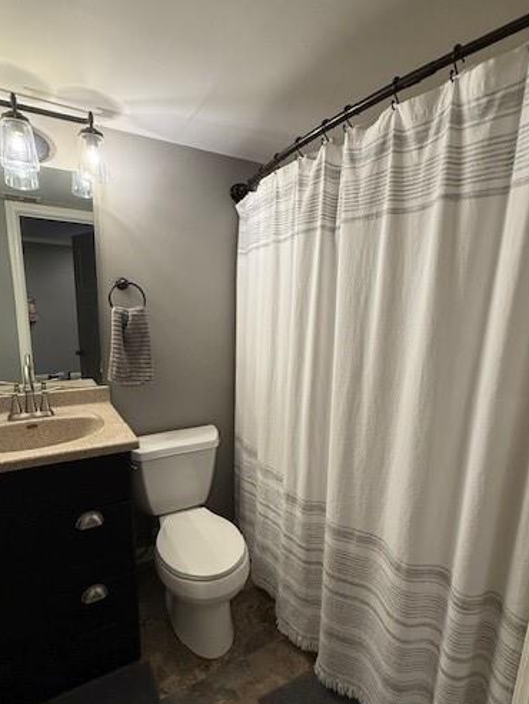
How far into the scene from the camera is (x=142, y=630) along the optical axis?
1.52 metres

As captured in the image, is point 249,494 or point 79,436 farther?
point 249,494

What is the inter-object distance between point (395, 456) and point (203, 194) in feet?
5.04

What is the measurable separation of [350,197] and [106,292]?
114 centimetres

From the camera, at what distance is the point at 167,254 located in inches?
71.6

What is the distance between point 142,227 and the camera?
68.9 inches

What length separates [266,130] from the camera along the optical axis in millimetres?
1677

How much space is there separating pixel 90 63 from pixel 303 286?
1.04 meters

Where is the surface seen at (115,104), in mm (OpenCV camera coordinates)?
(-605, -979, 1485)

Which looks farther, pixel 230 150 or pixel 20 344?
pixel 230 150

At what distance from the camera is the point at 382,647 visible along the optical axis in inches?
44.4

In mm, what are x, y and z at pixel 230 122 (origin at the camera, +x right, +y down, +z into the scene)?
(-152, -966, 1605)

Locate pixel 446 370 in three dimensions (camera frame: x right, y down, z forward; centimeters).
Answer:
(49, 6, 100)

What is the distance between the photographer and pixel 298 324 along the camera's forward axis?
145 cm

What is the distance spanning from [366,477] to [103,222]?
5.12ft

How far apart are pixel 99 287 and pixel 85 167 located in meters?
0.49

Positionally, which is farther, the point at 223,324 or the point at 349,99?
the point at 223,324

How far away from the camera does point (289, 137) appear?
5.75ft

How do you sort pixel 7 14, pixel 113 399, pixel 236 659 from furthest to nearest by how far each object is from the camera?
pixel 113 399, pixel 236 659, pixel 7 14

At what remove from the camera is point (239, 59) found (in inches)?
48.5

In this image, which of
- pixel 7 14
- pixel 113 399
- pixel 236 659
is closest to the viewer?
pixel 7 14

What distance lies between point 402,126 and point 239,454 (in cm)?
159

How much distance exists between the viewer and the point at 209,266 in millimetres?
1936
